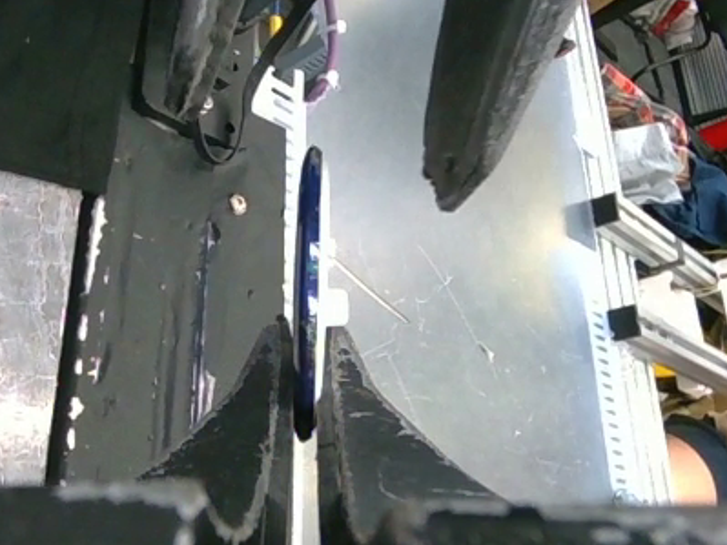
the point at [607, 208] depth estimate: 75.8 cm.
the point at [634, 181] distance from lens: 132.5 cm.
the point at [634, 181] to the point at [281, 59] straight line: 98.7 cm.
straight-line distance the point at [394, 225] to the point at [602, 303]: 29.5 cm.
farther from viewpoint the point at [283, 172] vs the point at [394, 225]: The point at [394, 225].
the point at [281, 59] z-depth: 47.3 cm.
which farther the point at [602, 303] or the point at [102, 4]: The point at [602, 303].
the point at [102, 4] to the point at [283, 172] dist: 13.1 cm.
